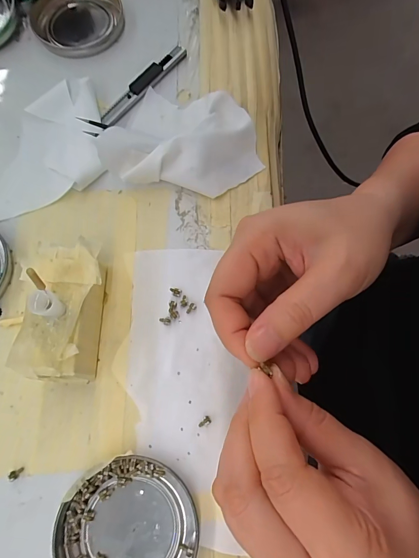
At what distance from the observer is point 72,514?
7.48 inches

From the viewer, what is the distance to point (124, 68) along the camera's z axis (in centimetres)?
30.3

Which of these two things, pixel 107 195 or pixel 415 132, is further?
pixel 415 132

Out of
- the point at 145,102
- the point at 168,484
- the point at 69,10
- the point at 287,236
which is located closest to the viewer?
the point at 287,236

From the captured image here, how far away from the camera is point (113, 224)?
254mm

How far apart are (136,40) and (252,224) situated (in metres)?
0.253

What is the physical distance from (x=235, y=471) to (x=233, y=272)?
8.6 cm

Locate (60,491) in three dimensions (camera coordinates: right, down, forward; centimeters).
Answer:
(-8.9, 12.8, 19.7)

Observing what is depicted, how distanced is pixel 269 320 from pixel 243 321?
0.013 m

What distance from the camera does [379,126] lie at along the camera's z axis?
4.248 ft

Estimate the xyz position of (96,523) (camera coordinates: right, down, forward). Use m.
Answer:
(-0.066, 0.144, 0.190)

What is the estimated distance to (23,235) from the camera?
0.830ft

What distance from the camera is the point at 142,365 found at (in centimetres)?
21.8

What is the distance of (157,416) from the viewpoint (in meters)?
0.208

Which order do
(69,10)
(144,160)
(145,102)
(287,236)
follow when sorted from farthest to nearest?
(69,10), (145,102), (144,160), (287,236)

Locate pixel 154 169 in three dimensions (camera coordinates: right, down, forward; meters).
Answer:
(-0.039, -0.078, 0.249)

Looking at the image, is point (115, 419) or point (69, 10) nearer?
point (115, 419)

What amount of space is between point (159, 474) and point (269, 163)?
0.231m

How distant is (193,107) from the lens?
279mm

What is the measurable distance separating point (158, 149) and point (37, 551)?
26.3cm

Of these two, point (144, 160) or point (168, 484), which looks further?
point (144, 160)

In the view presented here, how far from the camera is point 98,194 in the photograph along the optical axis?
0.263 m

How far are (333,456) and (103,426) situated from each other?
0.141 metres
